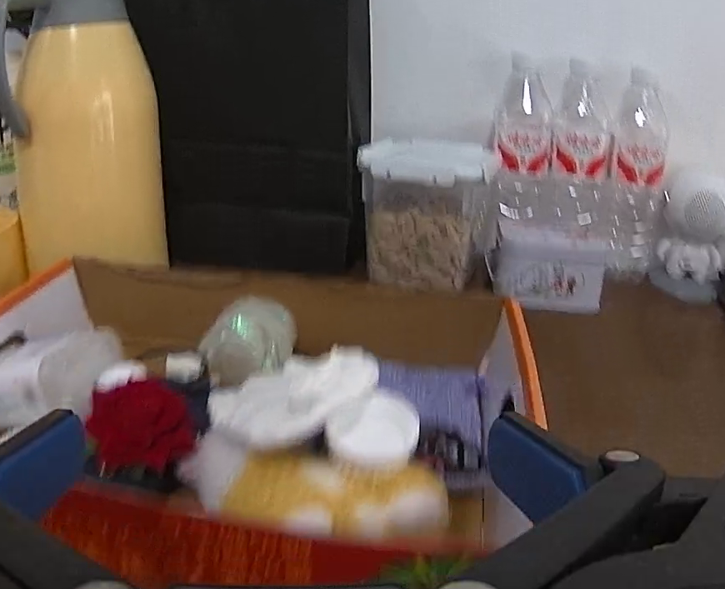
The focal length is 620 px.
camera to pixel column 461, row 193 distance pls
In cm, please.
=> 53.1 cm
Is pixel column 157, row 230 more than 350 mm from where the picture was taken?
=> yep
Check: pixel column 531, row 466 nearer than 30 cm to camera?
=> yep
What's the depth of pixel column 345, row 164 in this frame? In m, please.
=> 0.561 m
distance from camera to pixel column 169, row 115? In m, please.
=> 0.588 m
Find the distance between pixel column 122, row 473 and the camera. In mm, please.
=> 263 mm
